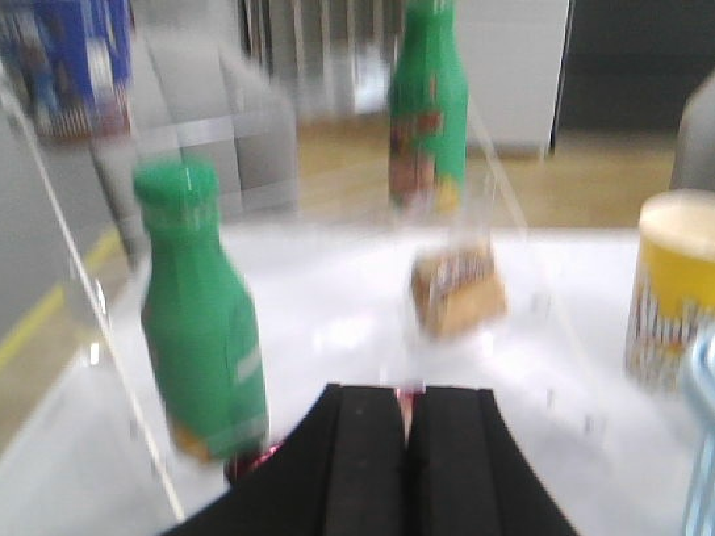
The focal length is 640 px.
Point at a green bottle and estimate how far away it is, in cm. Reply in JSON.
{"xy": [200, 321], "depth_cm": 36.6}
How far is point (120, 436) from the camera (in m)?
0.59
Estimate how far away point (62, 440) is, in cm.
58.1
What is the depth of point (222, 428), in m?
0.41
